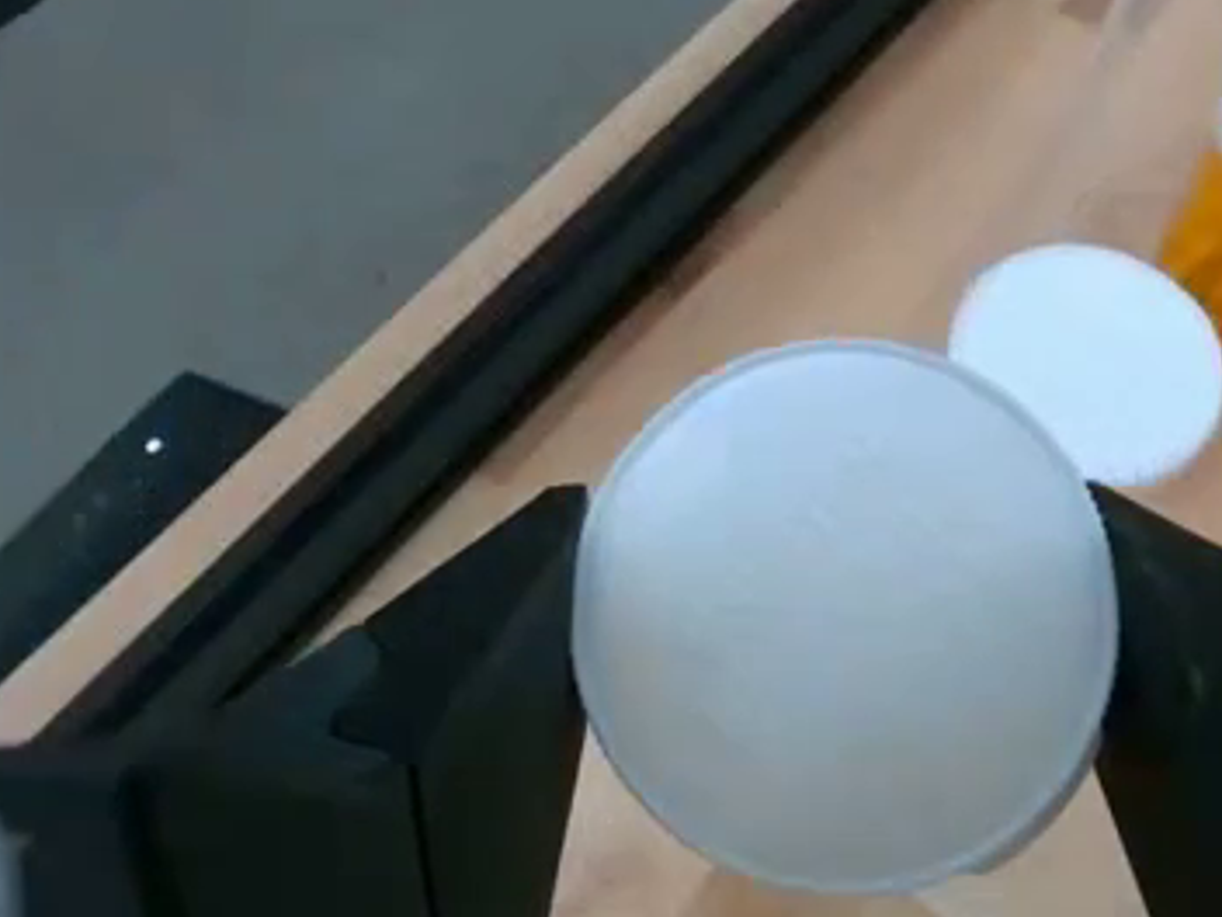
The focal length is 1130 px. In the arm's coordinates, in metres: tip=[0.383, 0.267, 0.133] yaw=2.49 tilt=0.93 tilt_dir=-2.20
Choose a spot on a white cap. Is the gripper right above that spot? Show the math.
White cap: at (838, 616)
Going straight down, the gripper lands at: (838, 541)
Offset right in the image ≈ -0.001 m
Offset up in the image ≈ -0.013 m
Image right, in the arm's axes = (cos(yaw), sin(yaw)) = (cos(2.49), sin(2.49)) = (-0.795, 0.606)
Image up, in the arm's axes = (-sin(yaw), cos(yaw)) = (-0.606, -0.795)
Move = offset right * image right + offset up * image up = -0.001 * (-0.795, 0.606) + (-0.013) * (-0.606, -0.795) = (0.009, 0.010) m
New position = tip + move = (0.383, 0.267) + (0.009, 0.010) = (0.392, 0.277) m
Distance to move = sqrt(0.009^2 + 0.010^2) = 0.013 m
Lined up (within 0.02 m)? 0.013 < 0.02, so yes
